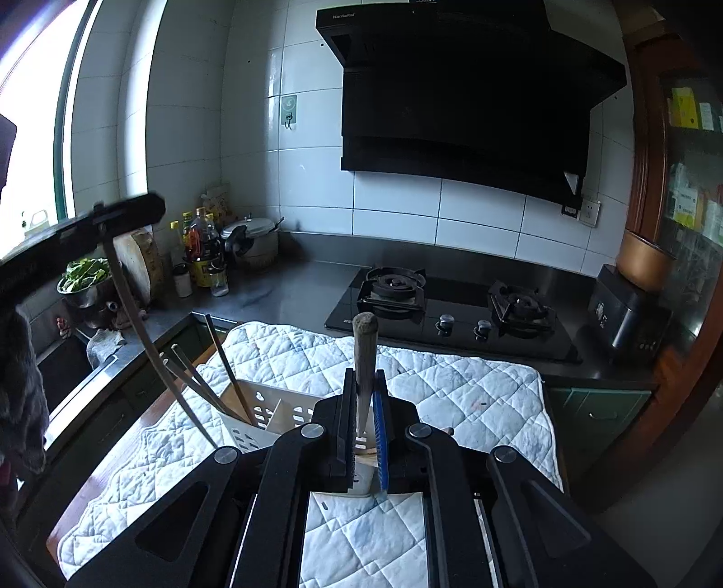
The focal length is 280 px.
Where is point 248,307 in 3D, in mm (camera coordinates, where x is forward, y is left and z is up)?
(799, 337, 3)

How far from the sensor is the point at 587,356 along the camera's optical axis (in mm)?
609

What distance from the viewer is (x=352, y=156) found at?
2.860 ft

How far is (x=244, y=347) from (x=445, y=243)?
795mm

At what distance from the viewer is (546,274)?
91.5 centimetres

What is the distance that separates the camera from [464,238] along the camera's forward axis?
38.51 inches

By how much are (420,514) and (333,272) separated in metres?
0.873

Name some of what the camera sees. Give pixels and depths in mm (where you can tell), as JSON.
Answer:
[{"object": "pot", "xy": [253, 241], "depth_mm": 953}, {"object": "quilted white cloth", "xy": [452, 389], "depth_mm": 507}, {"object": "wooden table", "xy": [90, 488]}, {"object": "basket", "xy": [271, 411]}, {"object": "gas stove", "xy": [452, 307]}]

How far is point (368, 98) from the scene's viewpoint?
2.407 ft

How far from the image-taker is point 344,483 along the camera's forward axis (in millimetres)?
68

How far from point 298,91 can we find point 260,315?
0.883 meters

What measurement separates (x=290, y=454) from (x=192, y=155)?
4.084 feet

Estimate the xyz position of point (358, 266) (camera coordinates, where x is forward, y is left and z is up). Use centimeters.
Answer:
(109.3, 0.6, 16.5)

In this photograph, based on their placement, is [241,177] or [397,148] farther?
[241,177]

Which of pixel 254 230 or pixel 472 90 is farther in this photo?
pixel 254 230

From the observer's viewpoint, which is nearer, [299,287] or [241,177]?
[299,287]

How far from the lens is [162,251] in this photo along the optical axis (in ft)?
2.753

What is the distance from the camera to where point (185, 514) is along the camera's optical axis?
0.046 metres
